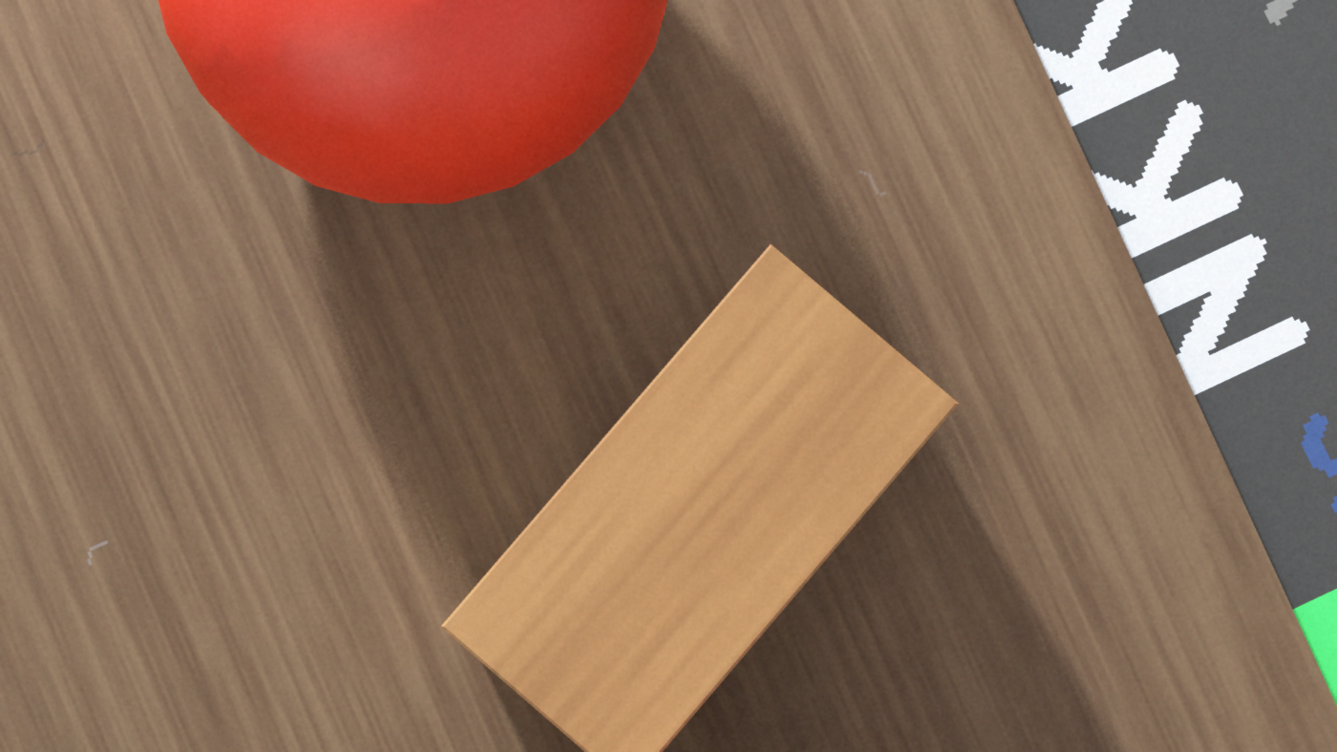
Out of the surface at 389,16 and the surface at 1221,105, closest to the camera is the surface at 389,16.
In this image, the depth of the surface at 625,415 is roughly 0.35 m.
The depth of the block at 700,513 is 0.35 m.
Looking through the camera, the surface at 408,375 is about 0.40 m away.
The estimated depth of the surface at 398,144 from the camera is 0.35 m.
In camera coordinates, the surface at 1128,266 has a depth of 0.40 m.
